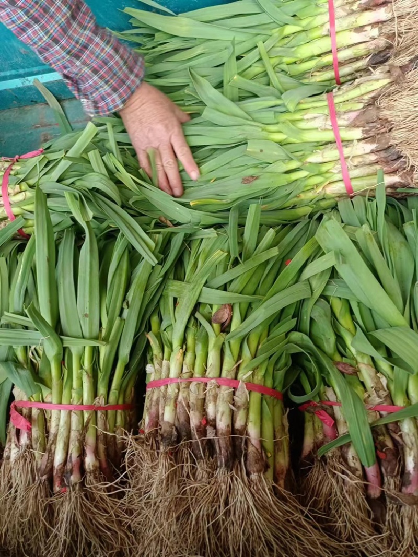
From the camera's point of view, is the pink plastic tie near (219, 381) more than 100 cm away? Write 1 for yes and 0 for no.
0
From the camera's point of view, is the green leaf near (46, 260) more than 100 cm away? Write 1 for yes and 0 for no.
0
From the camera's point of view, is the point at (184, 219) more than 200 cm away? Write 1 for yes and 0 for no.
0
